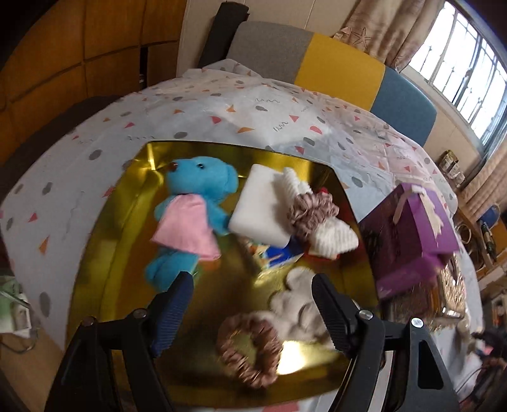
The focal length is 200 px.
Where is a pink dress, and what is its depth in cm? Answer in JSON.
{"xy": [183, 229], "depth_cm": 17.5}
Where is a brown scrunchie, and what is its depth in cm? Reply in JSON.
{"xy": [261, 375], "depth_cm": 12.3}
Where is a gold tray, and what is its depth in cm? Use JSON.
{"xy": [111, 286], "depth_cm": 15.5}
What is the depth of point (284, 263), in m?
0.19
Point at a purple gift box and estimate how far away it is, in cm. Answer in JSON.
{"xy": [407, 256], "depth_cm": 13.6}
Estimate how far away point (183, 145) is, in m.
0.24
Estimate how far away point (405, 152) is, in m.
0.49
